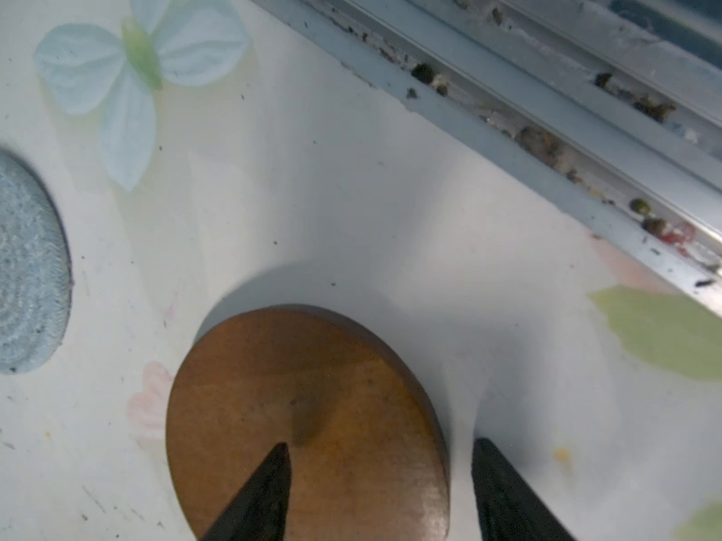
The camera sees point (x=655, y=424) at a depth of 7.9 cm.
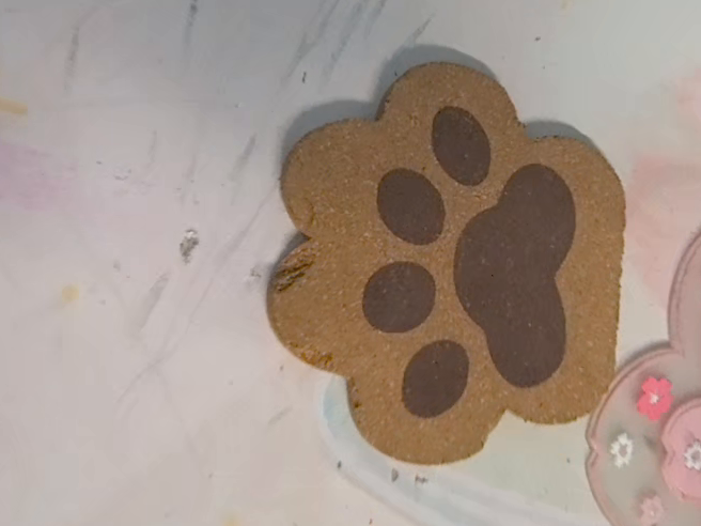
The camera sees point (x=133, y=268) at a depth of 20.7 cm.
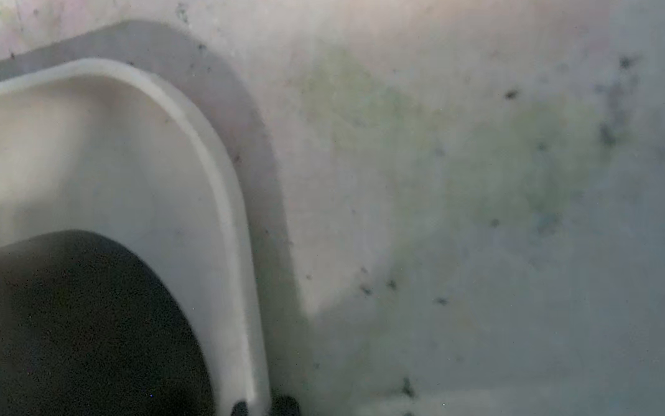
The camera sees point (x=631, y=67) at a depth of 6.9 cm.
